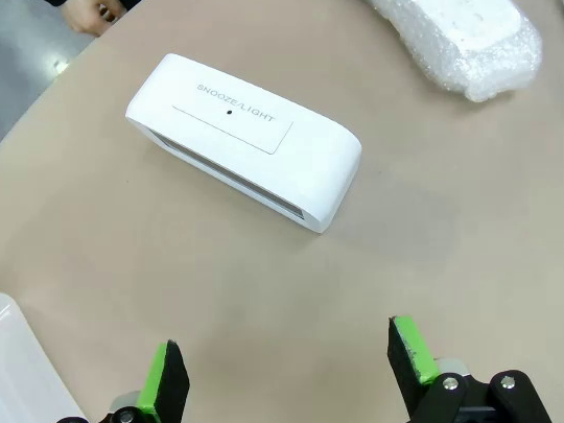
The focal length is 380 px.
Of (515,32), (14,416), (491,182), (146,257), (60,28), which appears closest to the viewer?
(14,416)

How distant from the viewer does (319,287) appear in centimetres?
24.3

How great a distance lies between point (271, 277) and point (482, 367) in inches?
6.34

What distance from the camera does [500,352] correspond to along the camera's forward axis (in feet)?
0.719

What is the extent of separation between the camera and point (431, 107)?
251mm

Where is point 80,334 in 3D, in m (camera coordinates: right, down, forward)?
(-0.159, 0.097, 0.259)

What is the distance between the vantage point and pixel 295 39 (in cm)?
27.2

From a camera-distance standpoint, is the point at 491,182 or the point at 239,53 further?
the point at 239,53

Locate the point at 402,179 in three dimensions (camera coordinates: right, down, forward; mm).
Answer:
(82, -22, 246)

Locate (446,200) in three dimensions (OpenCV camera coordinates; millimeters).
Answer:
(112, -8, 240)

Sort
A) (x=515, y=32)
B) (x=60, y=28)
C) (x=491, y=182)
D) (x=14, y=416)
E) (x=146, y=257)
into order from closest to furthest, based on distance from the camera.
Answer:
(x=14, y=416), (x=515, y=32), (x=491, y=182), (x=146, y=257), (x=60, y=28)

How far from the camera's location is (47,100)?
298 millimetres

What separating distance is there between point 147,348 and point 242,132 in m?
0.171

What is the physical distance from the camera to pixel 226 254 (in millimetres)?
254

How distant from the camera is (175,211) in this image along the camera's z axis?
26.3 centimetres

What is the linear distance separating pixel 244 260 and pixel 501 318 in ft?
0.602

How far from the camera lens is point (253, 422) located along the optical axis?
0.767ft

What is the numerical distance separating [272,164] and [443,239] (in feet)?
0.427

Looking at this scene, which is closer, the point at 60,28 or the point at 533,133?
the point at 533,133

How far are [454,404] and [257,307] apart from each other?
0.172 meters

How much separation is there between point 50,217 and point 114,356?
0.422 feet

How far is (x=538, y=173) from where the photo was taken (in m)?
0.233
